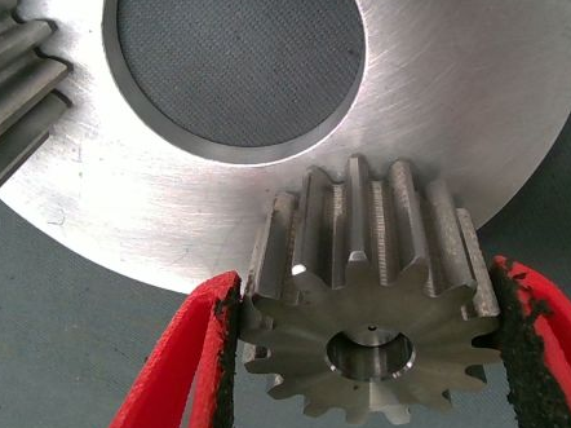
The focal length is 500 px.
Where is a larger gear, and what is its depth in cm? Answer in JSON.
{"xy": [368, 292], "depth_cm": 8.1}
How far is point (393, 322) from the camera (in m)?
0.083
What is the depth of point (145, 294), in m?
0.137
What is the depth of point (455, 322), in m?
0.083
